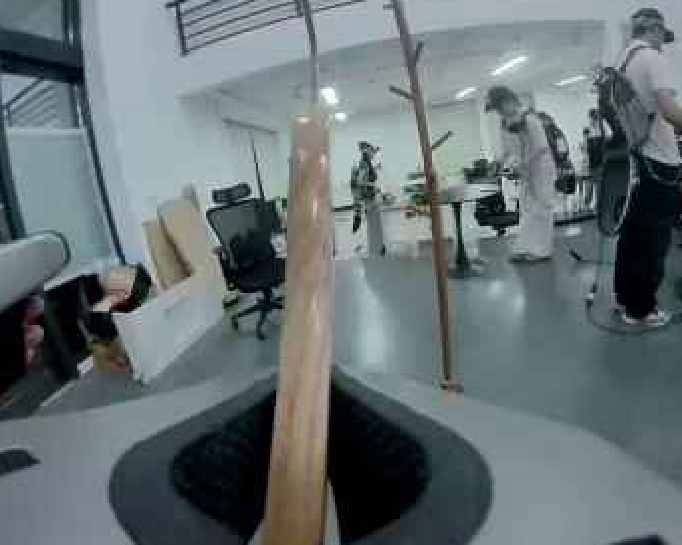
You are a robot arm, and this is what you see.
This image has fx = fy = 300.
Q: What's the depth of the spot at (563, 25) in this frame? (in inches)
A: approximately 107.3 in
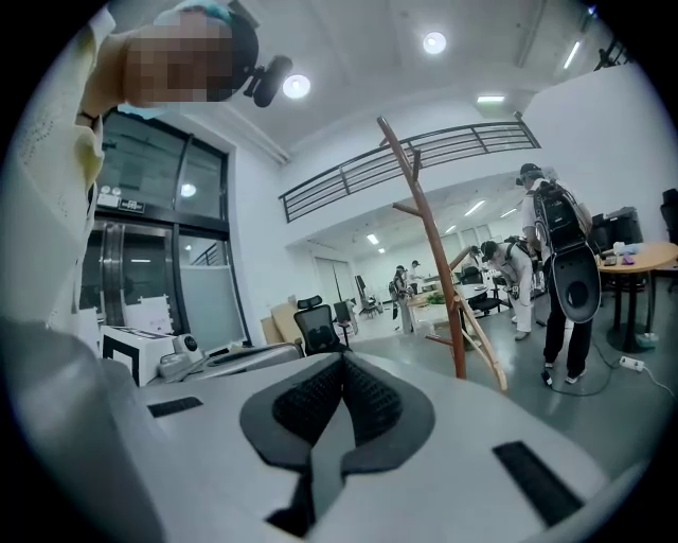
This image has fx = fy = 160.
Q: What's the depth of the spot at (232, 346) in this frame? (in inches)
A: approximately 74.5 in
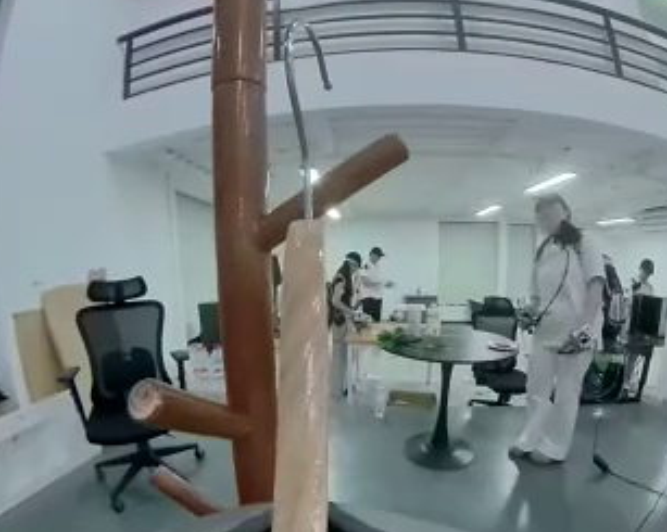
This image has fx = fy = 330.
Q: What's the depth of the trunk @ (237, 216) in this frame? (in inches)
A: approximately 7.0 in
